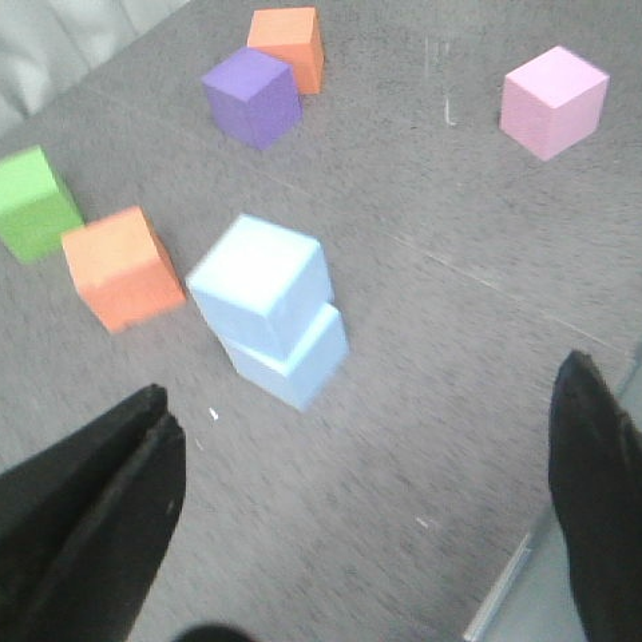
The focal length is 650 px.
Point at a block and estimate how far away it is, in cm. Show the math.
Position in the image: (555, 92)
Opposite edges: (513, 71), (592, 130)
Span in the image = sqrt((592 - 513)^2 + (130 - 71)^2) = 99 px
True span ≈ 9.2 cm
Distance from the camera = focal length * true span / span in the image = 650 * 9.2 / 99 = 60.4 cm
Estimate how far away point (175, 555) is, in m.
0.415
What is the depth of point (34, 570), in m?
0.071
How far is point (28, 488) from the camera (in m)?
0.075
